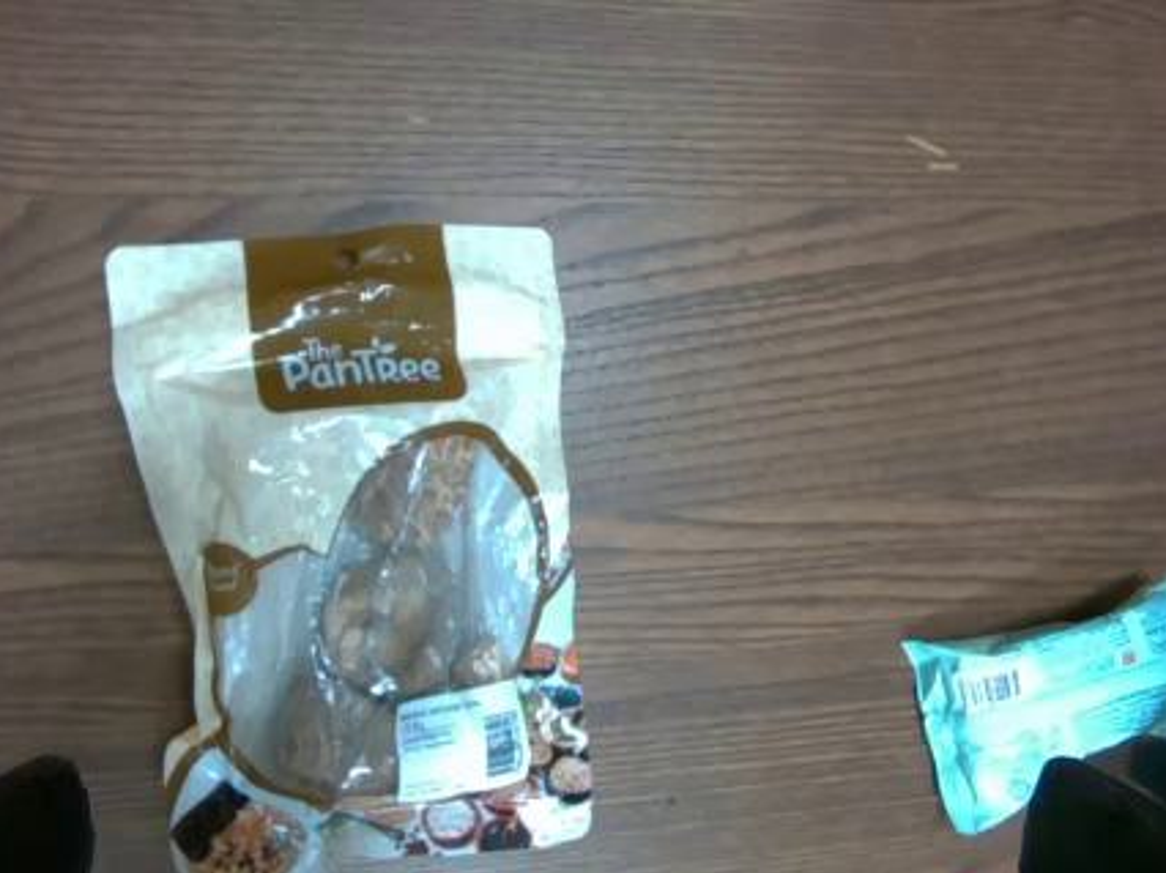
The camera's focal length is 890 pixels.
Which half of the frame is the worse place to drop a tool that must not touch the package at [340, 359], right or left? left
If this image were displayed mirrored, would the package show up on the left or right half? right
